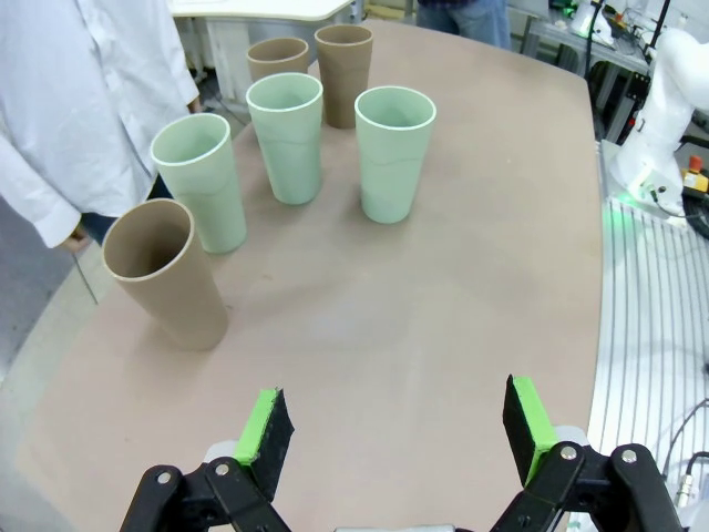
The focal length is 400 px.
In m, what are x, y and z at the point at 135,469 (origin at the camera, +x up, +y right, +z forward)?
(-0.205, -0.230, 0.340)

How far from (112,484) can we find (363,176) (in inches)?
18.07

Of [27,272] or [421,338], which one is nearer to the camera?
[421,338]

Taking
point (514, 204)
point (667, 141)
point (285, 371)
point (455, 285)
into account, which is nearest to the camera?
point (285, 371)

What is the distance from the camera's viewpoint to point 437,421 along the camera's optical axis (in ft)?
1.26

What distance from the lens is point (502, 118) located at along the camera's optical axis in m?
0.69

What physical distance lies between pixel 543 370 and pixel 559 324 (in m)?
0.07

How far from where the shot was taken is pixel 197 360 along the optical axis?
41.4cm

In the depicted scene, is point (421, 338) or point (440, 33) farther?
point (440, 33)

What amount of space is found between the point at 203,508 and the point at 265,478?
0.071 ft

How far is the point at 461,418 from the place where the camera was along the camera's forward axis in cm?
38.6

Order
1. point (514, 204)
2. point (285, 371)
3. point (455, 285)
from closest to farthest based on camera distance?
point (285, 371)
point (455, 285)
point (514, 204)

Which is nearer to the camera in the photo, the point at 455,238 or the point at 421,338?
the point at 421,338

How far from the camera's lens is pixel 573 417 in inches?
15.00

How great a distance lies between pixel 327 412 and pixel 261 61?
0.44 metres

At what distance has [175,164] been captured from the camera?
0.35m

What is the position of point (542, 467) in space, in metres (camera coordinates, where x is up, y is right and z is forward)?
(-0.046, 0.044, 0.081)

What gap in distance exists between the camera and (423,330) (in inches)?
17.38

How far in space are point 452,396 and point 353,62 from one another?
18.54 inches

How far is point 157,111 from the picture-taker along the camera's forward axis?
25.55 inches

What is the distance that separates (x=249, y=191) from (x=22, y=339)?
160.3 cm

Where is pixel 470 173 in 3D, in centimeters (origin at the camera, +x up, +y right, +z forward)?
(15.4, 17.6, 59.1)

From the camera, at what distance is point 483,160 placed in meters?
0.61
